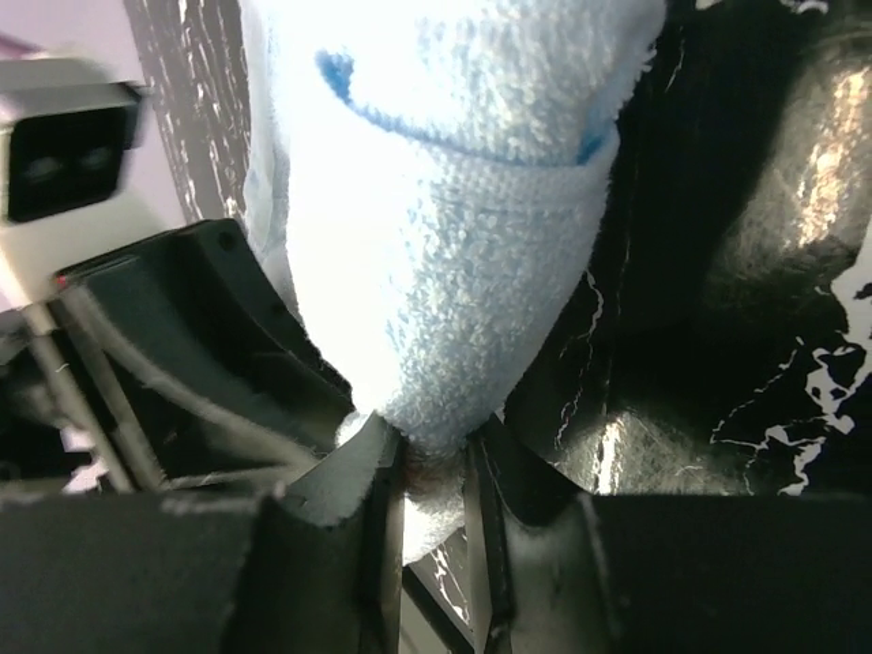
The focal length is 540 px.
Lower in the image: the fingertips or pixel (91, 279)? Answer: The fingertips.
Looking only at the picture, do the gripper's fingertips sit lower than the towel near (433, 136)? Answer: Yes.
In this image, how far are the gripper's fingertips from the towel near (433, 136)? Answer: 8.4 centimetres.
